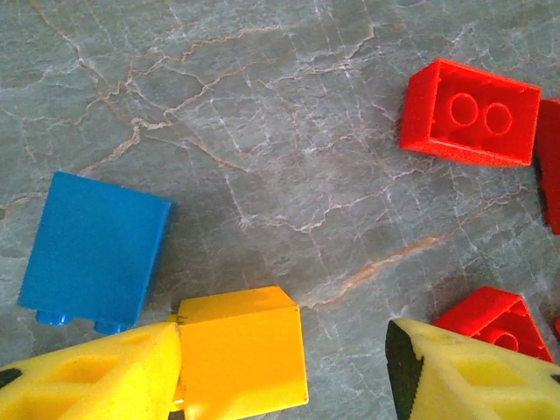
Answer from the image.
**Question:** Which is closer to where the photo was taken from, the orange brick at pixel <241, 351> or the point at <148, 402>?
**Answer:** The point at <148, 402>

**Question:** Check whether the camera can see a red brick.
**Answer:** Yes

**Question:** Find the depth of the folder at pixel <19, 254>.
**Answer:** No folder in view

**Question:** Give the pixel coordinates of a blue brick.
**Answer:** <97, 249>

